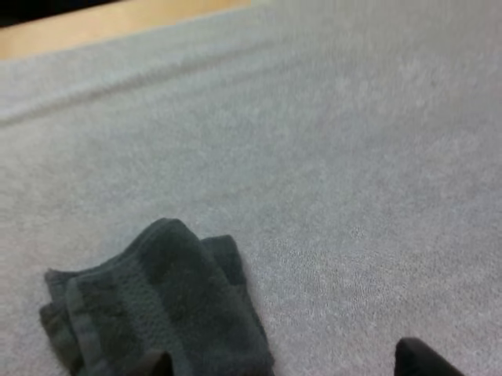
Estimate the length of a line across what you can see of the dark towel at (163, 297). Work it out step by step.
Actual span: about 16.3 cm
Opposite edges: (51, 297), (249, 297)
Apparent span = 249 - 51 = 198 px
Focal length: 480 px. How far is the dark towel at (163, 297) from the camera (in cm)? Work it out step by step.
Distance = focal length * actual span / apparent span = 480 * 16.3 / 198 = 39.5 cm
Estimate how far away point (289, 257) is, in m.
0.415
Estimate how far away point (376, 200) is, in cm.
43.4
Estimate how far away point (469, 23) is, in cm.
51.2
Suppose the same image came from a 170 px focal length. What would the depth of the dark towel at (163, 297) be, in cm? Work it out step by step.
Distance = focal length * actual span / apparent span = 170 * 16.3 / 198 = 14.0 cm
